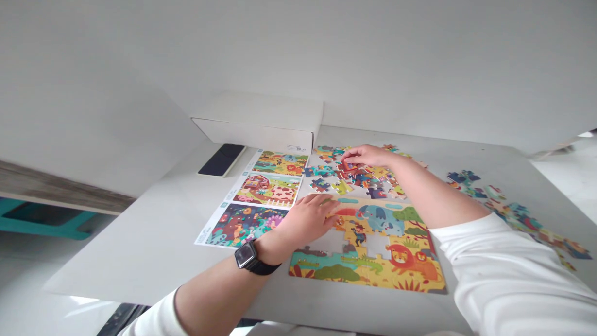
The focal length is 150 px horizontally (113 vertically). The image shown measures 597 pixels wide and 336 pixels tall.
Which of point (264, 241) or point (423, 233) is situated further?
point (423, 233)

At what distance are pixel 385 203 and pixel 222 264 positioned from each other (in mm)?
386

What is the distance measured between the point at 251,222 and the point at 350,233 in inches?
9.33

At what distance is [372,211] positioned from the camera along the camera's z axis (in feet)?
1.229

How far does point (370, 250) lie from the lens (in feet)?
1.038

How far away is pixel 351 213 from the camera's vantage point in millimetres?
377

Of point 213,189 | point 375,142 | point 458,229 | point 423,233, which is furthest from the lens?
point 375,142

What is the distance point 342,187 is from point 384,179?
0.469 feet

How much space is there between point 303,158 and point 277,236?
0.321m

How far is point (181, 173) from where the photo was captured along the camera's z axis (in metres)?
0.510

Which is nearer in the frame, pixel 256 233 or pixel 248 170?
pixel 256 233

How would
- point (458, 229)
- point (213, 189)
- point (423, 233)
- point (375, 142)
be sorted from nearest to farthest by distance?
point (458, 229)
point (423, 233)
point (213, 189)
point (375, 142)

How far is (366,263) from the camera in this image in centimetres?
29.9

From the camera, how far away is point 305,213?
30.2 centimetres

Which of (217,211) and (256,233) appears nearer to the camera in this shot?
(256,233)

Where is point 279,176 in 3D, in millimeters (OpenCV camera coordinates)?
(-56, 35, 472)

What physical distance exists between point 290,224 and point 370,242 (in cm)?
20.3

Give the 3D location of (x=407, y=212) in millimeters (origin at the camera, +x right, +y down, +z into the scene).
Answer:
(290, 158, 366)

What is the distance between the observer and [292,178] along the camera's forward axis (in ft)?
1.528

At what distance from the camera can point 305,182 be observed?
453 mm

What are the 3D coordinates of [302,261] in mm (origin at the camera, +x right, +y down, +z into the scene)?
(10, 258, 316)

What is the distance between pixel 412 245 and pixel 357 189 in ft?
0.698

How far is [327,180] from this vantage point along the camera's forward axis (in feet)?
1.481
